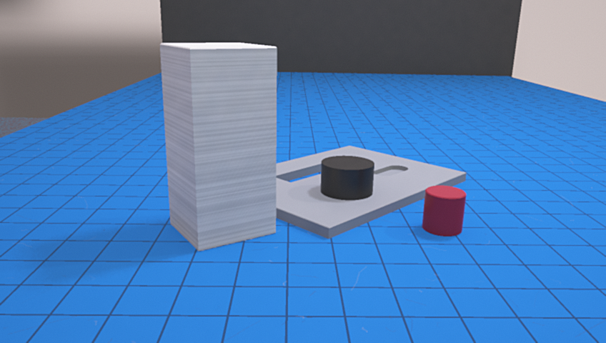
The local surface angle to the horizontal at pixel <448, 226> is 90 deg.
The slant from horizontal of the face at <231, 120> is 90 deg.
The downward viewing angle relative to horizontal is 17 deg.
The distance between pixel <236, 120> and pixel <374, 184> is 18.9 centimetres.
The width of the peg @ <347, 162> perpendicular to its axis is 4.8 centimetres.
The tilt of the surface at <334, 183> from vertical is 0 deg.
